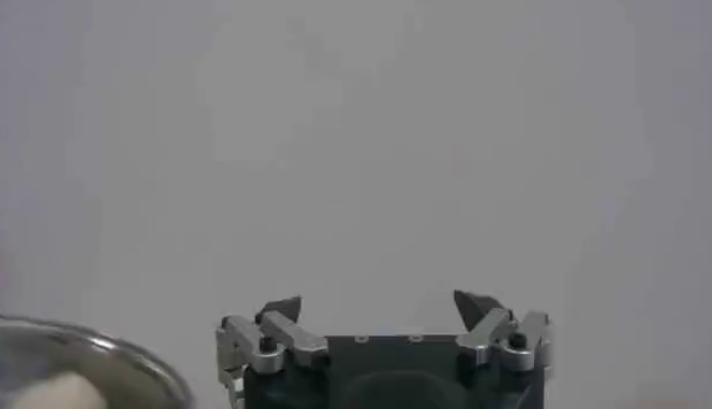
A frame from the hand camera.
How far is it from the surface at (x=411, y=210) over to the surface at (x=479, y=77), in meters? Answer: ~0.217 metres
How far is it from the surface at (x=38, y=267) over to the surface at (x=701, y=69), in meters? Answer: ~1.085 metres
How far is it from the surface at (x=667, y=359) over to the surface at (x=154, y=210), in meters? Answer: ~0.764 metres
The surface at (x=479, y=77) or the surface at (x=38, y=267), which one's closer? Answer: the surface at (x=479, y=77)
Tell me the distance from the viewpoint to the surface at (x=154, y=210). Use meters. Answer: ~0.657 metres
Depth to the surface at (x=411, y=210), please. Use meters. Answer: ~0.523 metres
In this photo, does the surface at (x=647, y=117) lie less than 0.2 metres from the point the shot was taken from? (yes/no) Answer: no
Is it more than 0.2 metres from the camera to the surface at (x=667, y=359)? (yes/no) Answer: yes
